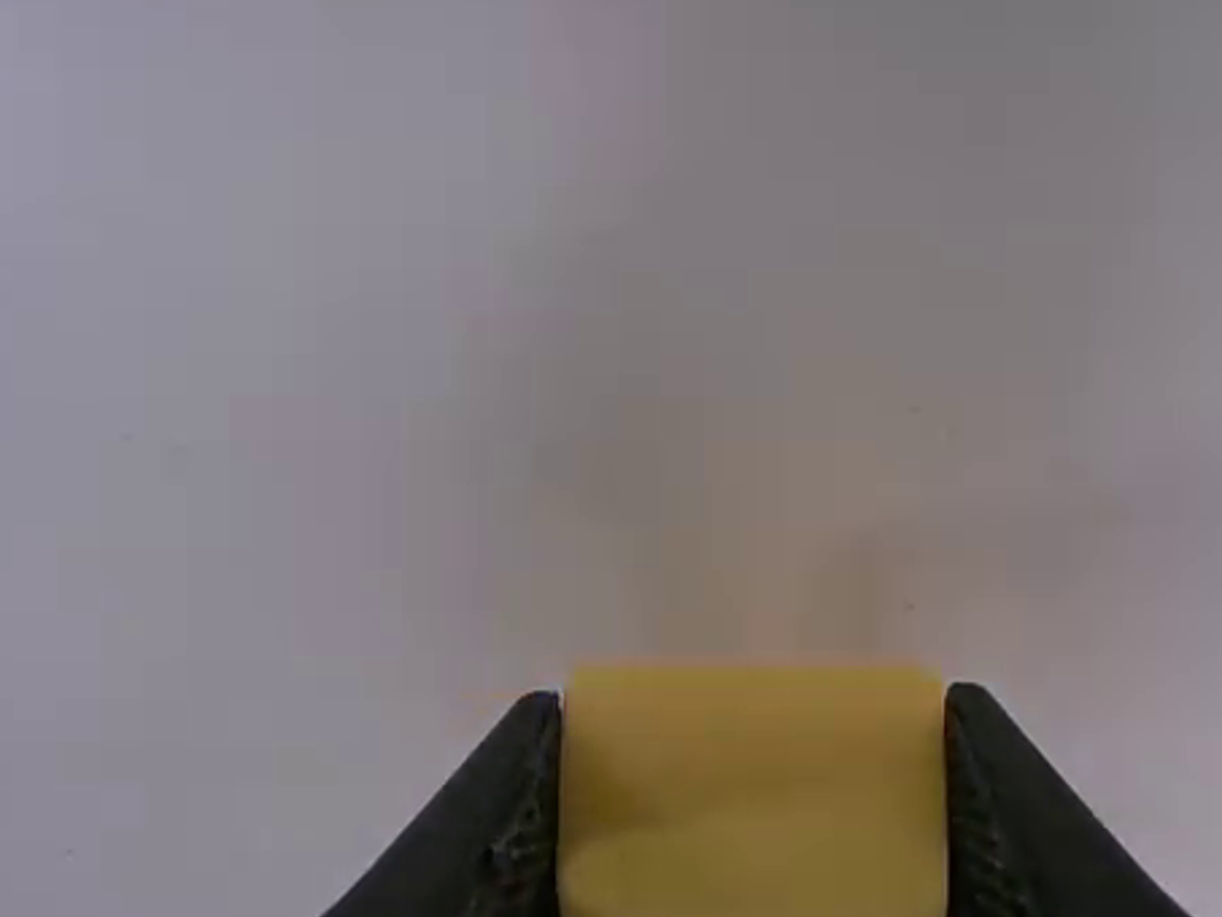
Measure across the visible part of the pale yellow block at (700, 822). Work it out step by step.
True size: about 3.1 cm
Endpoints: (562, 822), (942, 822)
Size in pixels = 942 - 562 = 380 px
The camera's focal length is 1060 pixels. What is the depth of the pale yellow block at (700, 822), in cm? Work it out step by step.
Depth = focal length * true size / size in pixels = 1060 * 3.1 / 380 = 8.6 cm
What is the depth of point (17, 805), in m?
0.136
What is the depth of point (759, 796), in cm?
8.5
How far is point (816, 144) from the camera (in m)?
0.104
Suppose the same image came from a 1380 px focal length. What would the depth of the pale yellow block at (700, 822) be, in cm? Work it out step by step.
Depth = focal length * true size / size in pixels = 1380 * 3.1 / 380 = 11.3 cm
